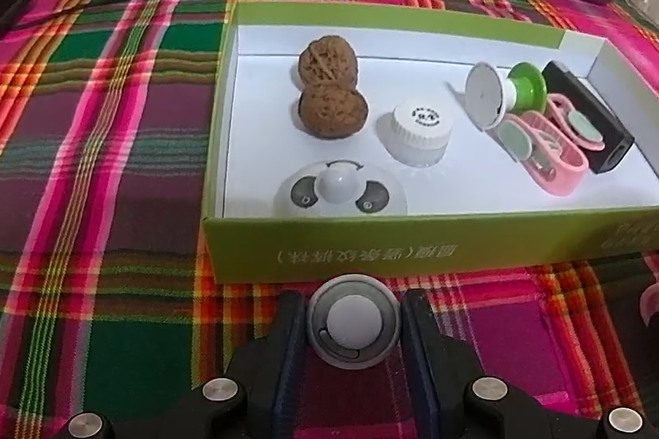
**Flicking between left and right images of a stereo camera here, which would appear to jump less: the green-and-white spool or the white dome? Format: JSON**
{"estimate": "the green-and-white spool"}

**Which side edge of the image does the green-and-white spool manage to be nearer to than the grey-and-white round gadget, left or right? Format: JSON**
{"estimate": "right"}

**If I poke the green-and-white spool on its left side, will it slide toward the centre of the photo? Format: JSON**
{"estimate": "no"}

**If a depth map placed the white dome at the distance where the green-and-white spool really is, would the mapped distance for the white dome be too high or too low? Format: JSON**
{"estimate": "too high"}

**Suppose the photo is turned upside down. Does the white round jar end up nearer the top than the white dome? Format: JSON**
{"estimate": "no"}

